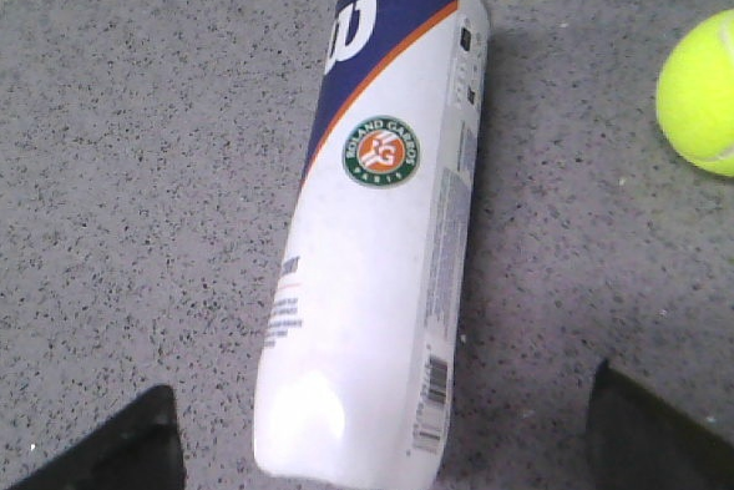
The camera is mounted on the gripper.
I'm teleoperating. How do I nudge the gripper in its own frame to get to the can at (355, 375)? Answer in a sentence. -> In the end effector's own frame, reaching the can at (355, 375) takes a move of 0.8 centimetres left, 3.2 centimetres down and 6.9 centimetres forward.
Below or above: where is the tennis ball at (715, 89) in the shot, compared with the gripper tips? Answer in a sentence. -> The tennis ball at (715, 89) appears above the gripper tips in the shot.
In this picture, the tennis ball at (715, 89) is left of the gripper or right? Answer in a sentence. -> That's right.
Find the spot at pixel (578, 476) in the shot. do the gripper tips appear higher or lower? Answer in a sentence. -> The gripper tips are higher in the shot.
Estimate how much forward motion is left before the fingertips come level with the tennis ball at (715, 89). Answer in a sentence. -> I'd say 13.3 centimetres.
